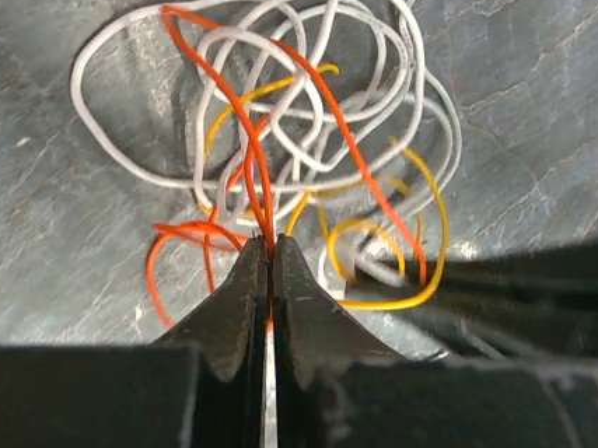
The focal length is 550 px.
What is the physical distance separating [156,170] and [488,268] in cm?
10.8

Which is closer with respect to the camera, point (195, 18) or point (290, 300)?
point (290, 300)

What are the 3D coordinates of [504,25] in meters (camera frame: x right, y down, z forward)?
(0.084, -0.081, 0.220)

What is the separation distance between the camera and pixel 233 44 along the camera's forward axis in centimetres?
16.4

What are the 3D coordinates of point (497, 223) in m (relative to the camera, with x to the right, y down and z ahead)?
(0.100, -0.001, 0.282)

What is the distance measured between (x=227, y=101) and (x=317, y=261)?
82mm

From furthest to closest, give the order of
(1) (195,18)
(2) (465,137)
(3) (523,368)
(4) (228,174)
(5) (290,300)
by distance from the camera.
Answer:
1. (2) (465,137)
2. (4) (228,174)
3. (1) (195,18)
4. (5) (290,300)
5. (3) (523,368)

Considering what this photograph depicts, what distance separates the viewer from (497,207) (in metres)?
0.28

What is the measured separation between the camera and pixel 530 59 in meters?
0.24

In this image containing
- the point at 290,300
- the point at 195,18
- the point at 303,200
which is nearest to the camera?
the point at 290,300

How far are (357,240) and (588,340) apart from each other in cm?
10.1

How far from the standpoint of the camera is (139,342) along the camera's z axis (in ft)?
0.65

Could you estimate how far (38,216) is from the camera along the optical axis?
0.517 feet

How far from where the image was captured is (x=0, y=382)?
3.3 centimetres

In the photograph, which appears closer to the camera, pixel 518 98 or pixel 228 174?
pixel 228 174

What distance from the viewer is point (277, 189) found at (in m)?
0.20

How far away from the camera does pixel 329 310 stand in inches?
3.84

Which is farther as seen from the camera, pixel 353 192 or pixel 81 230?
pixel 353 192

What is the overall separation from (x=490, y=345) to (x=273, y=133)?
9.4cm

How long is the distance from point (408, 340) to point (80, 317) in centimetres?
16.6

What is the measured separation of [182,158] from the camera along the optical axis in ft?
0.57

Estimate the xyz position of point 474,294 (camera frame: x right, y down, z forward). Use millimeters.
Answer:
(57, 23, 182)

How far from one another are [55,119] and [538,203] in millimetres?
243
